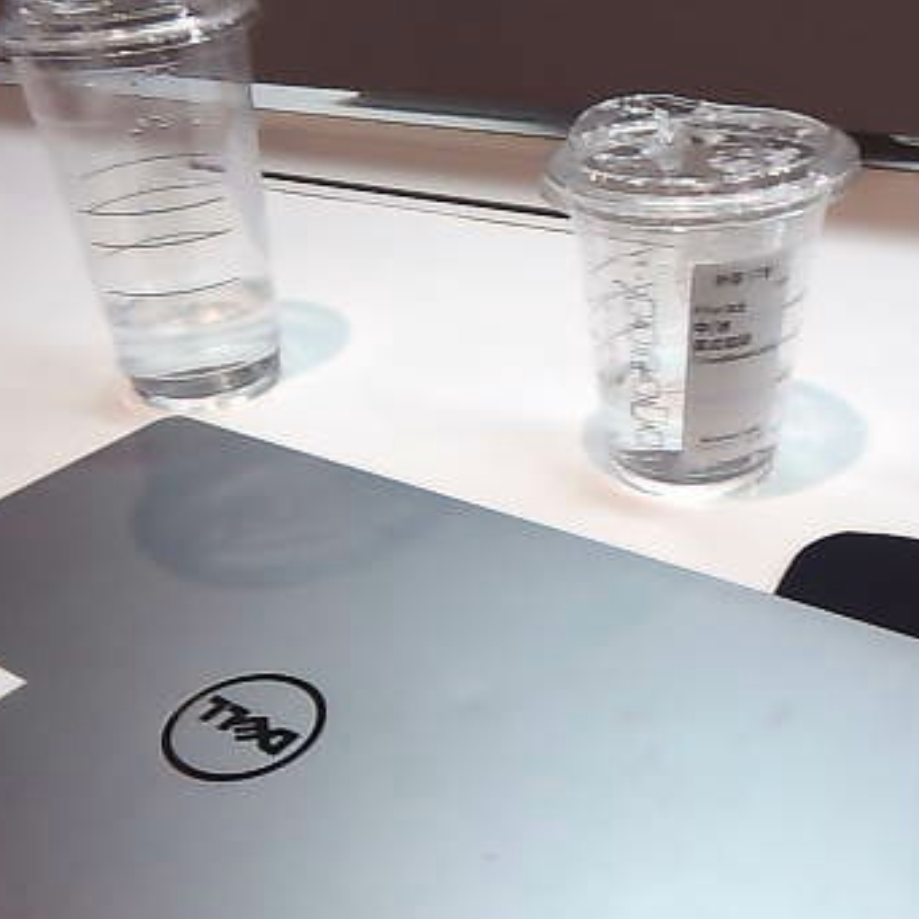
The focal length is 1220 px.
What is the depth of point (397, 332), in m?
0.55
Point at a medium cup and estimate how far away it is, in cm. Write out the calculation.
Pixel: (699, 200)
Opposite edges: (617, 466), (719, 106)
Size in pixels = sqrt((719 - 617)^2 + (466 - 106)^2) = 374 px
Physical size: about 11.7 cm
Depth = focal length * physical size / size in pixels = 1220 * 11.7 / 374 = 38.2 cm
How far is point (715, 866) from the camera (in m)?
0.25
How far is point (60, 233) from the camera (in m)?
0.69
